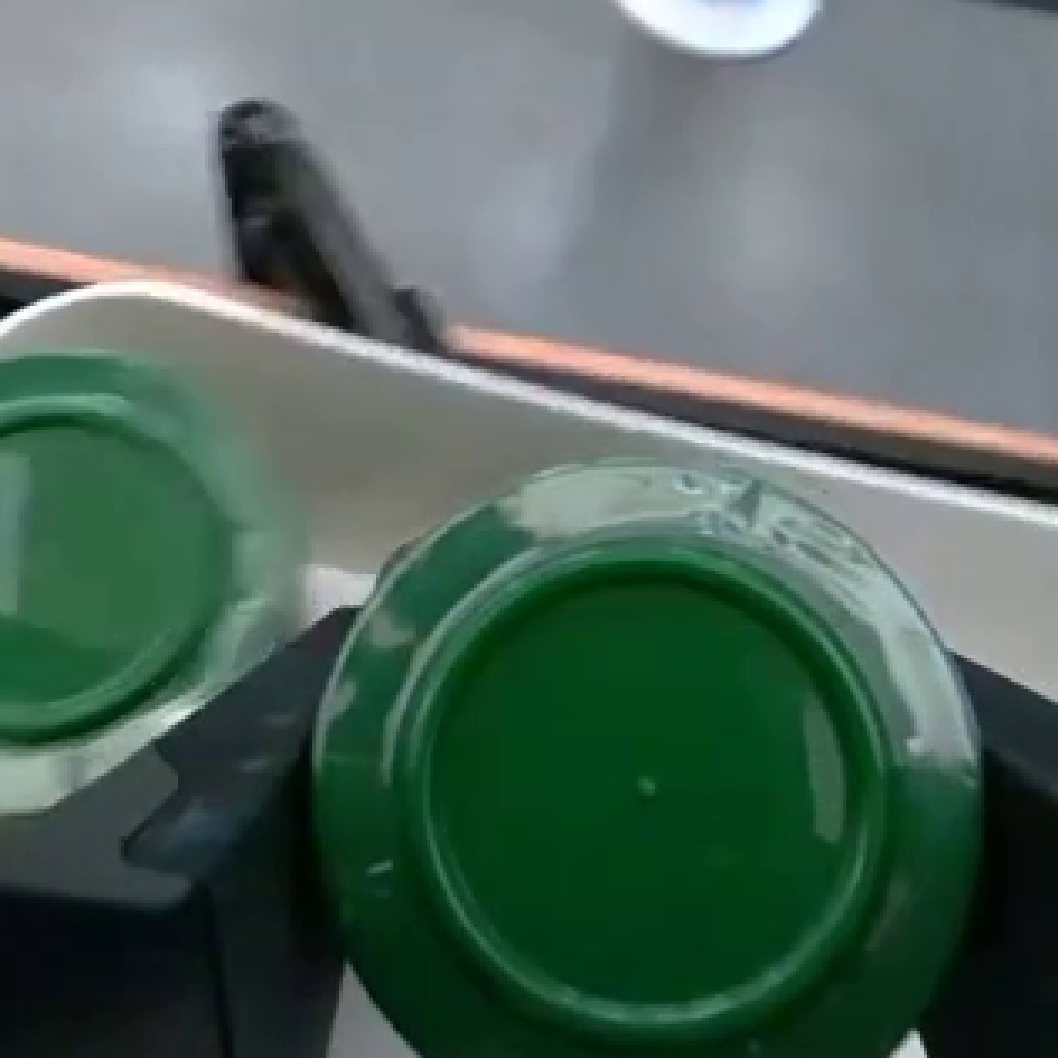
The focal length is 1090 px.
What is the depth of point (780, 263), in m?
1.295
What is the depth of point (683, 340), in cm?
123.6
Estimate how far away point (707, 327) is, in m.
1.248
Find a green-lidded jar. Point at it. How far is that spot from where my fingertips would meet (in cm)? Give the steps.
Where the fingertips would meet: at (602, 660), depth ≈ 10.9 cm
Green-lidded jar: at (646, 737), depth ≈ 7.1 cm
Ahead = object depth - fingertip depth = 7.1 - 10.9 = -3.8 cm
Right of the fingertips ≈ -0.1 cm
Down from the fingertips ≈ -0.1 cm
Distance = sqrt(ahead^2 + right^2 + down^2) = sqrt((-3.8)^2 + (-0.1)^2 + (-0.1)^2) = 3.8 cm
